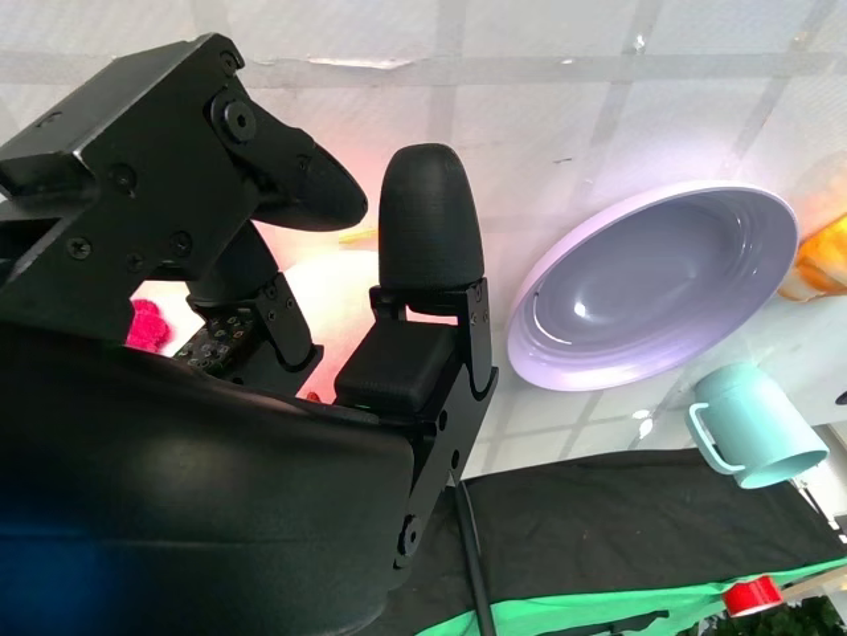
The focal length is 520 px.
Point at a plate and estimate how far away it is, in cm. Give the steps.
Location: (741, 211)
Opposite edges: (509, 354), (792, 212)
Span in the image = sqrt((792 - 509)**2 + (354 - 212)**2) = 317 px
Actual span ~ 19.1 cm
Depth = focal length * actual span / span in the image = 520 * 19.1 / 317 = 31.3 cm
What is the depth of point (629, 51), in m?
0.24
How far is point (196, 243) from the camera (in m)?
0.08
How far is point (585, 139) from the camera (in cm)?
26.9
